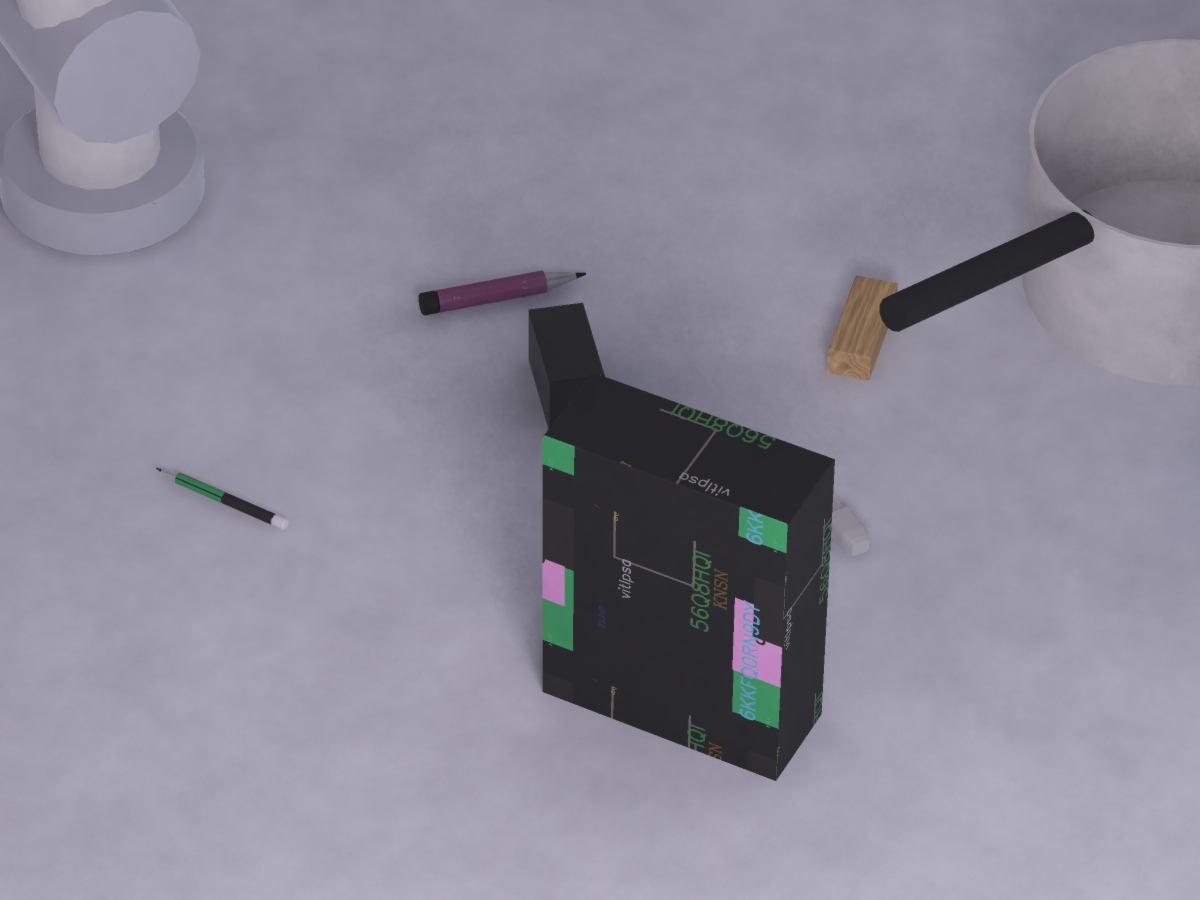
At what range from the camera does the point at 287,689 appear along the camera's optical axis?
10.165ft

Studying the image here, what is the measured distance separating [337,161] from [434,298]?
0.530 ft

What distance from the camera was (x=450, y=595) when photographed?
3155 millimetres

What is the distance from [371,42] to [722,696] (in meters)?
0.688

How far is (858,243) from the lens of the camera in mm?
3388

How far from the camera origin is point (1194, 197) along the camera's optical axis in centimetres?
341.7

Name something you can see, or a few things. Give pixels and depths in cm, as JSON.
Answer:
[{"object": "block", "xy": [860, 329], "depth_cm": 329.9}, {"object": "box", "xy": [685, 574], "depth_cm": 297.3}]

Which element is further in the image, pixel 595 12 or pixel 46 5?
pixel 595 12

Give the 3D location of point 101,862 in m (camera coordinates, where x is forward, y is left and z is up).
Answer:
(2.999, 0.280, -0.232)

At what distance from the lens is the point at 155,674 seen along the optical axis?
310.6 centimetres

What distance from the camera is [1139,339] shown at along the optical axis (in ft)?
10.739

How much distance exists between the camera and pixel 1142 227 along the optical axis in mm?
3395

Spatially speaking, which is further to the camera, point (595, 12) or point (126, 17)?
point (595, 12)

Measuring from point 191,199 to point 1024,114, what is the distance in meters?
0.548

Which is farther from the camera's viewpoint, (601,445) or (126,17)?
(126,17)

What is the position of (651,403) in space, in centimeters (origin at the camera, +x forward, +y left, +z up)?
(297.7, -2.9, 2.6)

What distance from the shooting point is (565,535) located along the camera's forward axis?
300.1cm

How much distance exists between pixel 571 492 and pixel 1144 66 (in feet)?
1.944
